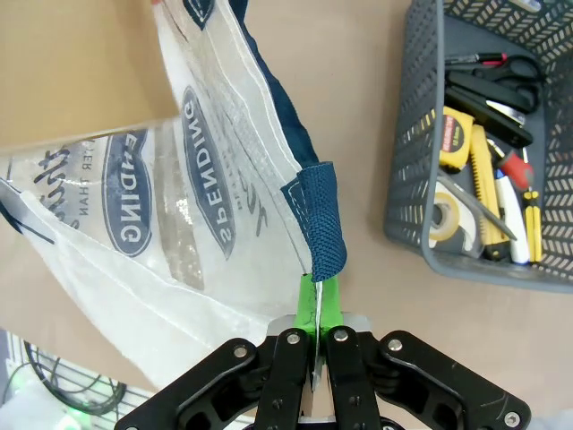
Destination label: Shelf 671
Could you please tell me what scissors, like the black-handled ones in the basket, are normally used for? Scissors are normally used for cutting things such as paper, tape or fabric.
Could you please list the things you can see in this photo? I can see a gripper, a whitish bag with blue trim, a brown box-like object, some dark cables, and a grey basket holding scissors, a roll of tape, cutters and other tools.
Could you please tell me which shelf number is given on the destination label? The label gives shelf number 671.
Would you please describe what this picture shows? A black gripper with green fingertips is holding the dark blue edge of a whitish bag with printed lettering, next to a grey basket of tools and a brown box-like object on a beige surface.
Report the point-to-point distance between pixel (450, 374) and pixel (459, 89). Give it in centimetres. 31.8 cm
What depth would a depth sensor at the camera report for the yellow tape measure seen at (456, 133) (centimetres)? 29.7 cm
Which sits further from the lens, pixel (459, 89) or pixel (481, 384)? Pixel (459, 89)
